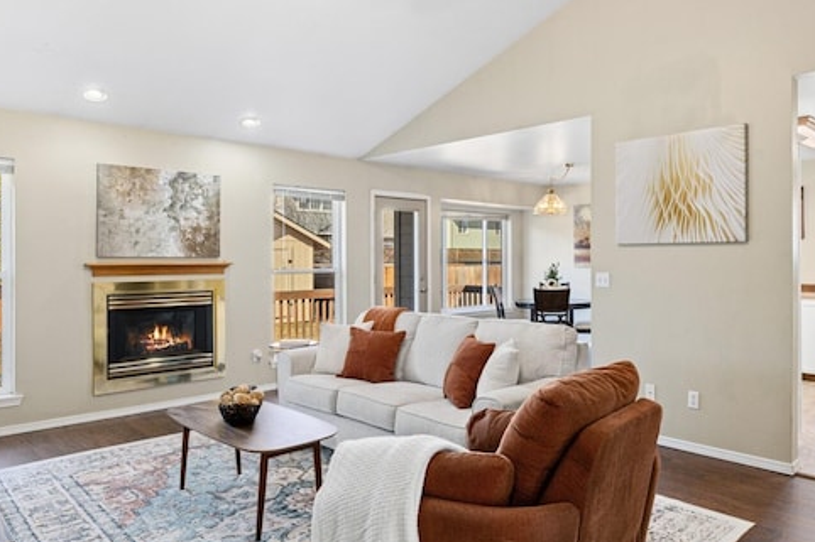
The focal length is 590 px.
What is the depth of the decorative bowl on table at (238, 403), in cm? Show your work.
Opposite edges: (218, 403), (262, 403)
True size ≈ 23.1 cm
Apparent size = 262 - 218 = 44 px
Distance = focal length * true size / apparent size = 590 * 23.1 / 44 = 309.8 cm
